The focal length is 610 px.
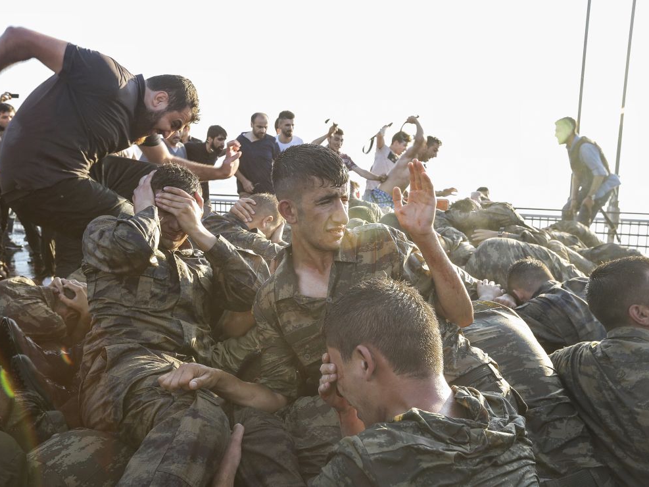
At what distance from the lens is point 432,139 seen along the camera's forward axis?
8836 mm

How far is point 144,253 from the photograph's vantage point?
2861 millimetres

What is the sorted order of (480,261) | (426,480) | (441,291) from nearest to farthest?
(426,480), (441,291), (480,261)

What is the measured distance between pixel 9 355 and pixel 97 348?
507mm

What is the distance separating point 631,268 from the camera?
2.99m

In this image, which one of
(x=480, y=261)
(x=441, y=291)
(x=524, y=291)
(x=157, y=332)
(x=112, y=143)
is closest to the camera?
(x=441, y=291)

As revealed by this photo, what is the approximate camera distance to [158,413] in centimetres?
254

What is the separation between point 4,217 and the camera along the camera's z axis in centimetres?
890

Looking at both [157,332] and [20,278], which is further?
[20,278]

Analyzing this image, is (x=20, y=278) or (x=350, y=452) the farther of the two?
(x=20, y=278)

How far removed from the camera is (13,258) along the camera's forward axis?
9640mm

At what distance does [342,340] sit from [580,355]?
5.22 ft

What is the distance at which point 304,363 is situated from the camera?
2.81m

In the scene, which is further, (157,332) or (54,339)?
(54,339)

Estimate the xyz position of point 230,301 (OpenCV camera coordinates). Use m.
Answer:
(-0.50, 0.31, 3.25)

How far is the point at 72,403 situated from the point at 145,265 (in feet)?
2.87

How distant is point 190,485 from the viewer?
2.19 m

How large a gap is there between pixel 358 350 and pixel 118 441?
1.32 m

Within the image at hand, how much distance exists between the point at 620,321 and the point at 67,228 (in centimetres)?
315

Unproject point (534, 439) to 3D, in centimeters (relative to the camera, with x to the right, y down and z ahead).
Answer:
(95, 89, 277)

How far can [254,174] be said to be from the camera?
27.4ft

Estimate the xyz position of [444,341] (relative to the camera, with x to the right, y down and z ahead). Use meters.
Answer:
(0.51, 0.41, 2.59)

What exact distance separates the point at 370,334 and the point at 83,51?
2.56 m
